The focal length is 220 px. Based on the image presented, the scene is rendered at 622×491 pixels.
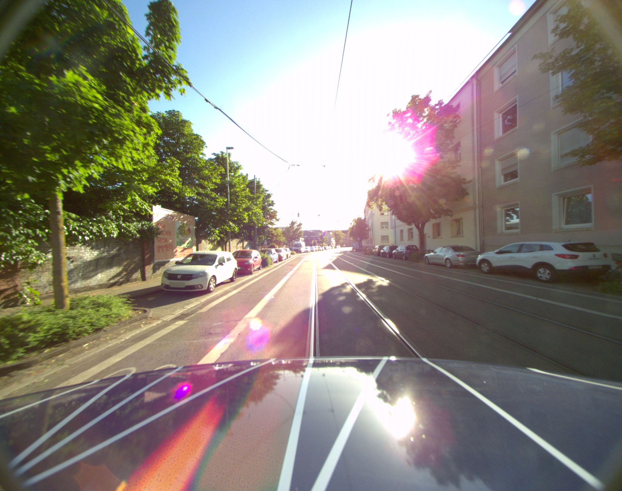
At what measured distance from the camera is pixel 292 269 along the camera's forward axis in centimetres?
1611

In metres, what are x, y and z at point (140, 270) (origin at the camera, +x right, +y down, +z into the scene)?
(-7.57, 0.97, 9.61)

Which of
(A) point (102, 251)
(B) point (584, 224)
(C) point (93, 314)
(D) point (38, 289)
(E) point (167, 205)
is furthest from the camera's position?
(E) point (167, 205)

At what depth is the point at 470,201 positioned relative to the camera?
55.5 ft

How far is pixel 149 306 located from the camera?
6.86 meters

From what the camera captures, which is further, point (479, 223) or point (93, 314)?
point (479, 223)

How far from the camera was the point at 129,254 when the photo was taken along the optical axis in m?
9.07

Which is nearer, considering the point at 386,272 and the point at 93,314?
the point at 93,314

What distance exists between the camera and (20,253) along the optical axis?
5.58m

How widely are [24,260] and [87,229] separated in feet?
5.63

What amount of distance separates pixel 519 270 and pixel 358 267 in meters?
8.85

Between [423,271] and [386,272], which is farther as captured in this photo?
[423,271]

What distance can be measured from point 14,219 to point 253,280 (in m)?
8.09

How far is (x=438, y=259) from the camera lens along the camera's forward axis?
15.2 metres

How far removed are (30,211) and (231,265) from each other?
242 inches

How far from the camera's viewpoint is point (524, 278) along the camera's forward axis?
932cm

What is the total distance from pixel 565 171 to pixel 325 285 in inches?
510

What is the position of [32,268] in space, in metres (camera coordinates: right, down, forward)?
(-7.39, 0.55, 5.77)

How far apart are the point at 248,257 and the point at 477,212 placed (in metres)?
16.7

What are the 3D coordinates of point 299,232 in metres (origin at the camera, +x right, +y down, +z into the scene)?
(-2.47, -3.05, 43.50)

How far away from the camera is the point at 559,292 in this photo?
298 inches

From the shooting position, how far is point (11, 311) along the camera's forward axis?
548cm

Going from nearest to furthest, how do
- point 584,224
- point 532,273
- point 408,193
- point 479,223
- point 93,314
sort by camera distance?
point 93,314
point 532,273
point 584,224
point 479,223
point 408,193
